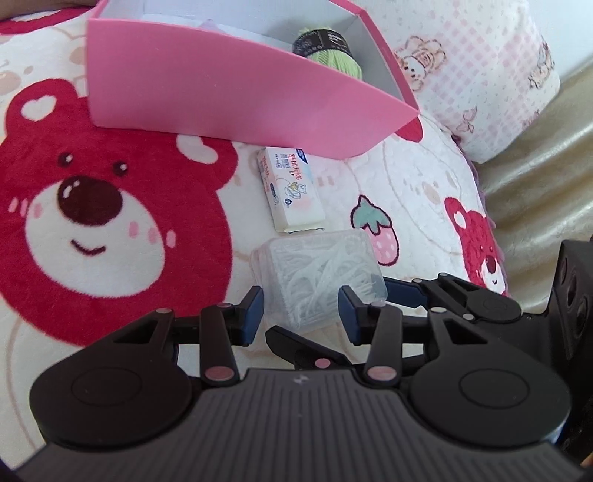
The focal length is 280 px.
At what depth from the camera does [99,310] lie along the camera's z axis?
0.14m

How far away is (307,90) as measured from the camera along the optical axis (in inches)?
7.59

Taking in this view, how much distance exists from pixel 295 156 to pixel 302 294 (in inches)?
5.67

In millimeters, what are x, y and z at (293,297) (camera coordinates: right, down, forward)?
(-3, 39, 155)

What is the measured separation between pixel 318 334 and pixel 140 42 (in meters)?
0.25

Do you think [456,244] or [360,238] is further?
[456,244]

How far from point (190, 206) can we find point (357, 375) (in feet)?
0.59

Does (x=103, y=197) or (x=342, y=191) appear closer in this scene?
(x=103, y=197)

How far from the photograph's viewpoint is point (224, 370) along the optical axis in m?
0.06

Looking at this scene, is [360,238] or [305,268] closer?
[305,268]

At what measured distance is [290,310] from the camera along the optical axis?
0.15 metres

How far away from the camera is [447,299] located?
161 millimetres

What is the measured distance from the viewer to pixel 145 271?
167 mm

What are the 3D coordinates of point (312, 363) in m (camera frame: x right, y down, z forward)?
(0.007, 0.064, 0.120)

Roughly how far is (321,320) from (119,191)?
168mm

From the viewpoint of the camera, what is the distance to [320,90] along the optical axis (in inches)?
7.67

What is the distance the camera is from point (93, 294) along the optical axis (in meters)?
0.14

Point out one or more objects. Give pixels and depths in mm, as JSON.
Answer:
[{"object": "bear blanket", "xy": [111, 230], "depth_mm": 162}]
